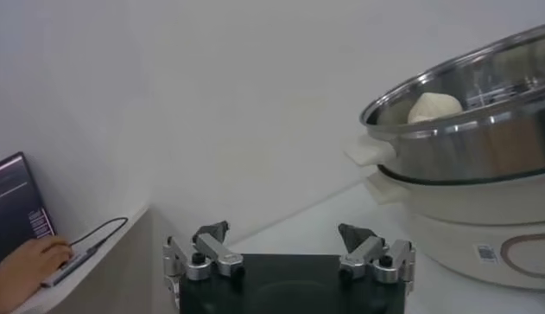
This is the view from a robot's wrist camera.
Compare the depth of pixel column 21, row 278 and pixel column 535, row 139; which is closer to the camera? pixel column 535, row 139
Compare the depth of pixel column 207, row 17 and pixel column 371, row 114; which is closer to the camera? pixel column 371, row 114
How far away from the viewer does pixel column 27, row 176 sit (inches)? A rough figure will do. 27
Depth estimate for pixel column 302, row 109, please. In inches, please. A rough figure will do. 27
